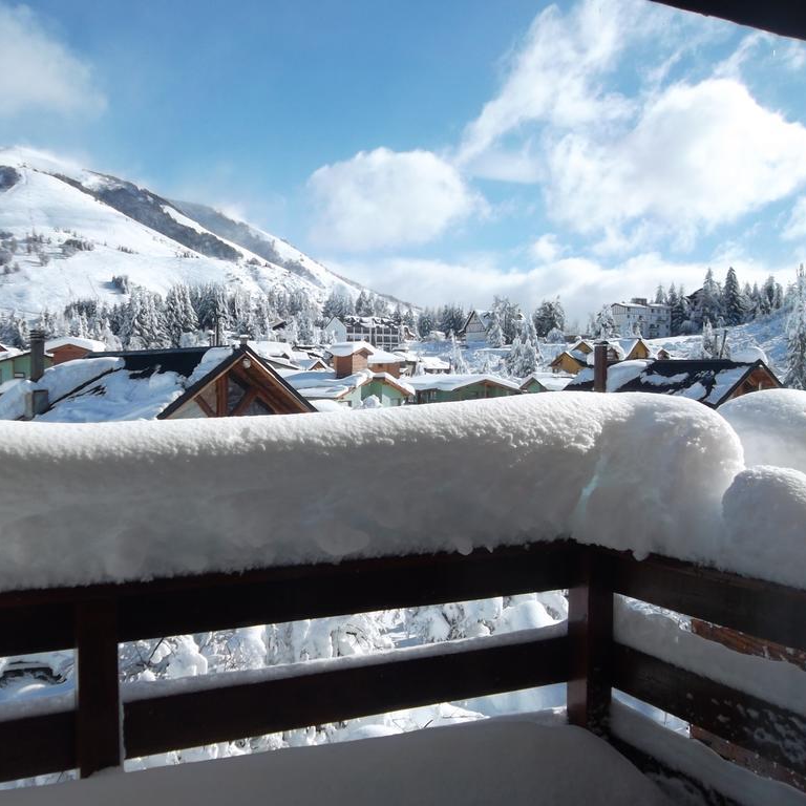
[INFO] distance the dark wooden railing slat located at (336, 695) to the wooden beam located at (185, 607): 1.7 feet
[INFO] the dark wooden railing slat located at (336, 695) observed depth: 6.5 feet
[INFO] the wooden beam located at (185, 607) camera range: 5.8 feet
